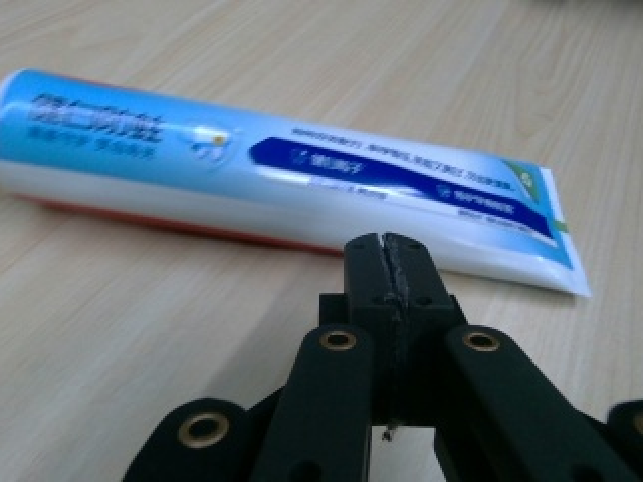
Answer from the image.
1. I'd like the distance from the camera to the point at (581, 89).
0.223 m or so.
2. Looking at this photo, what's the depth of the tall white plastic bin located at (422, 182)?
No tall white plastic bin in view, so I can't say.
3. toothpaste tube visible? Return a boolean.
True
